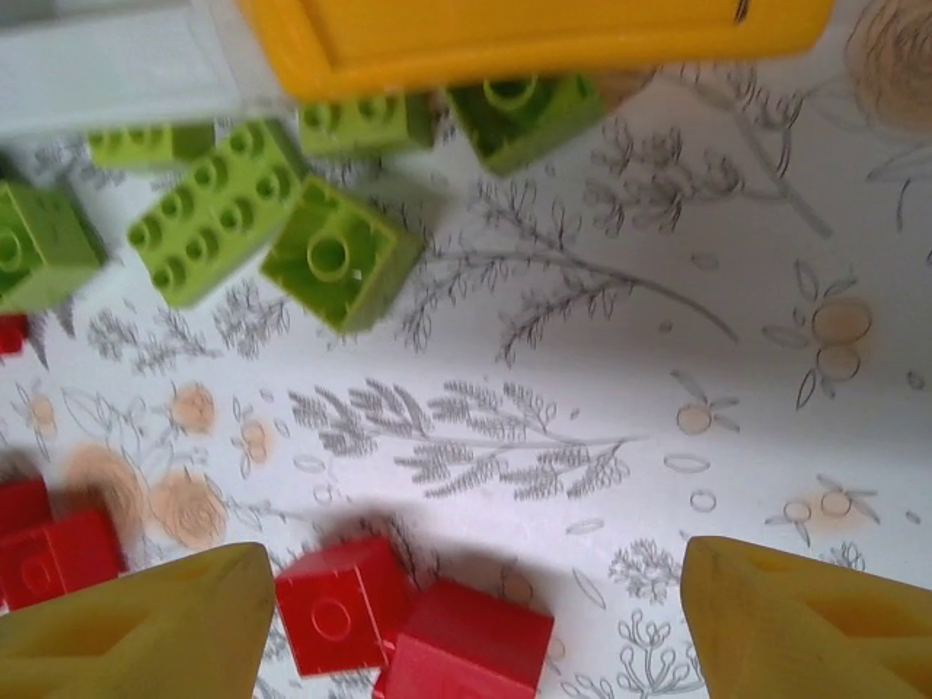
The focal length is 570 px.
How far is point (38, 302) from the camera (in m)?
0.198
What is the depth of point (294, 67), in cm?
13.2
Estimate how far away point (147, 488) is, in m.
0.209
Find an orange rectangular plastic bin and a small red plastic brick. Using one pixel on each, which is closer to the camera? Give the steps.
Orange rectangular plastic bin: at (331, 50), depth ≈ 12.8 cm
Small red plastic brick: at (344, 596), depth ≈ 16.2 cm
Depths: 12.8 < 16.2
Answer: orange rectangular plastic bin
